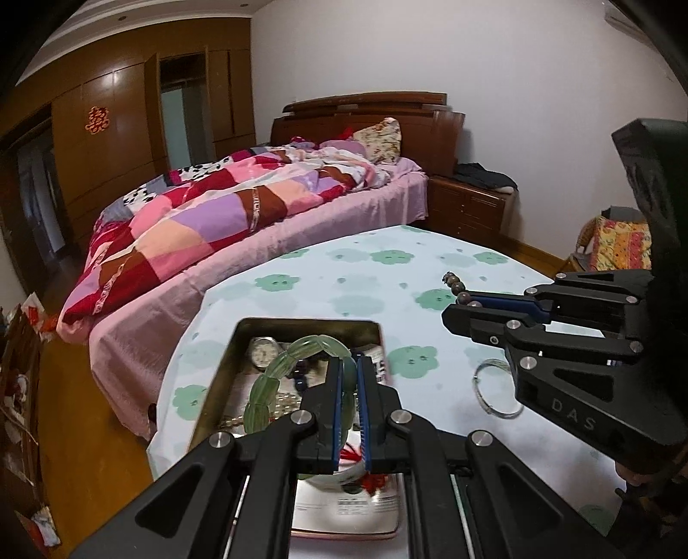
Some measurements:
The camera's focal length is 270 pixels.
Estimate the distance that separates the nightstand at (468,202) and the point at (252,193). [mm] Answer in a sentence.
Measured point to point, the nightstand at (468,202) and the point at (252,193) are 1234 mm apart.
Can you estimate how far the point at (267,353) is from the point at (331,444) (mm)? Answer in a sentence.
The estimated distance from the point at (267,353) to the point at (331,444) is 212 mm.
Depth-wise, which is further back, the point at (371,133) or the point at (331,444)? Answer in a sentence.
Comparing the point at (331,444) and the point at (371,133), the more distant object is the point at (371,133).
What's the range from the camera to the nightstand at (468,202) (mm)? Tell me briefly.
The nightstand at (468,202) is at a depth of 1428 mm.
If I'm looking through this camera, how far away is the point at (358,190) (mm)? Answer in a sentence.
The range from the camera to the point at (358,190) is 1283 mm.
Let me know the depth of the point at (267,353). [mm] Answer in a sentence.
The distance between the lens and the point at (267,353) is 266 mm.
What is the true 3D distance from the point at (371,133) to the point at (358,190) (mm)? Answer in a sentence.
The real-world distance between the point at (371,133) and the point at (358,190) is approximately 715 mm.
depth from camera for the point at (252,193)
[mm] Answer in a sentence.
Looking through the camera, the point at (252,193) is about 937 mm away.
